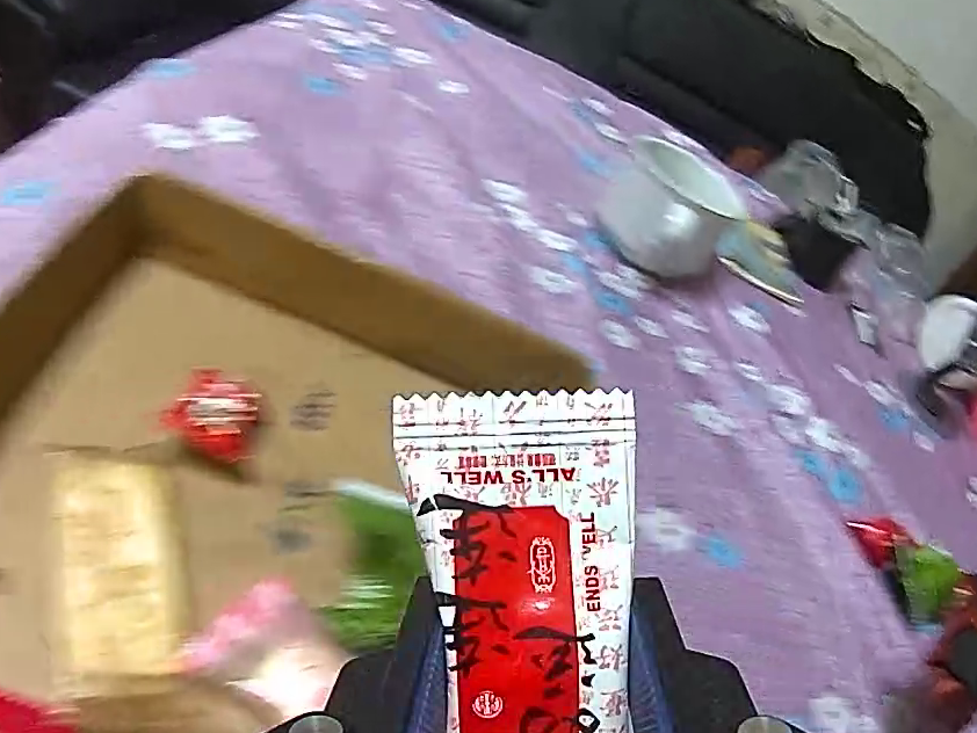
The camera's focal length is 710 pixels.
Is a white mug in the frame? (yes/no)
Yes.

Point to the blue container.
I can't see the blue container here.

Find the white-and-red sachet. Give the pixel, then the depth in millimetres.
(515,599), 110 mm

